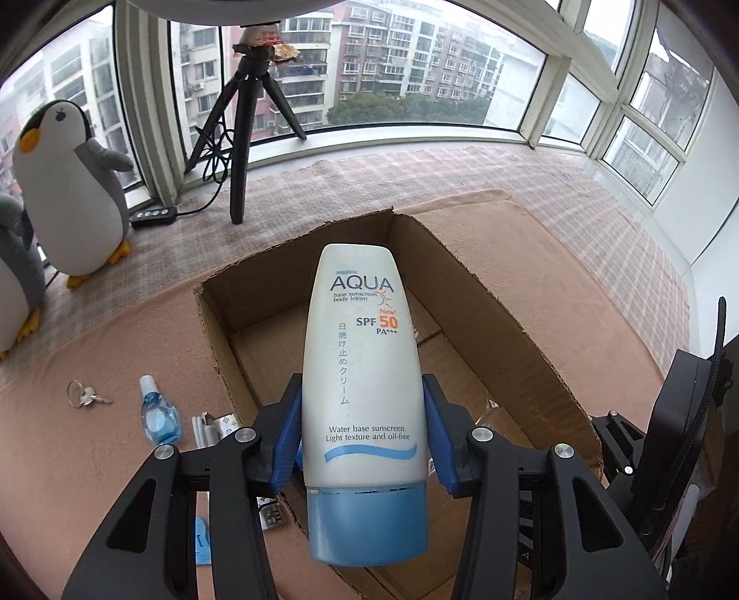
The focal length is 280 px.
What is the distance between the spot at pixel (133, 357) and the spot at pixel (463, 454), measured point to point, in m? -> 0.248
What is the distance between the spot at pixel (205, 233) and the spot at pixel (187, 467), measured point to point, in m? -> 0.270
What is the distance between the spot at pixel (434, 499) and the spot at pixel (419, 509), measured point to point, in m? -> 0.096
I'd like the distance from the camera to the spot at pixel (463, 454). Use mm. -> 71
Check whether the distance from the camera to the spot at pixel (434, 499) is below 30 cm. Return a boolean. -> true
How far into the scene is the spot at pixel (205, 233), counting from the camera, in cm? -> 26.8
